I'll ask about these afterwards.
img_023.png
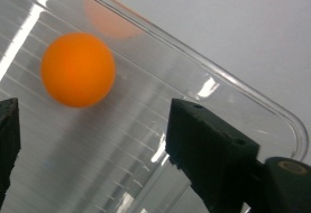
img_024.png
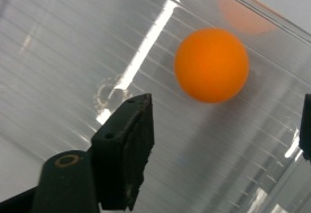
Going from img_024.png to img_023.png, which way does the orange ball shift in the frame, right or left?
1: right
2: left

2: left

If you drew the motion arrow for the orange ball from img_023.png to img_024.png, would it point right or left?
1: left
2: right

2: right

